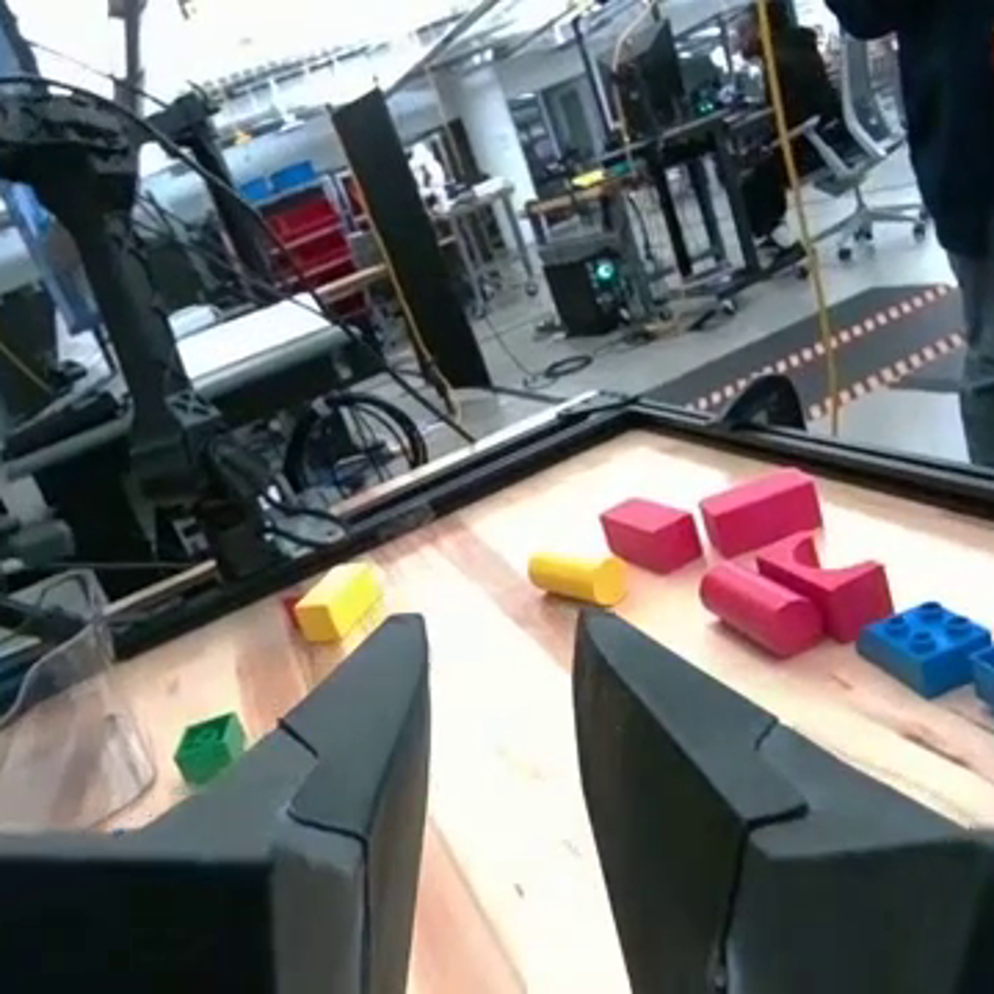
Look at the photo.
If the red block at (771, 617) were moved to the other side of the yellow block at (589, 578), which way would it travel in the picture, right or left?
Left.
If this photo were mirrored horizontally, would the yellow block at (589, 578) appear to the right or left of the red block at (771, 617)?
Right.
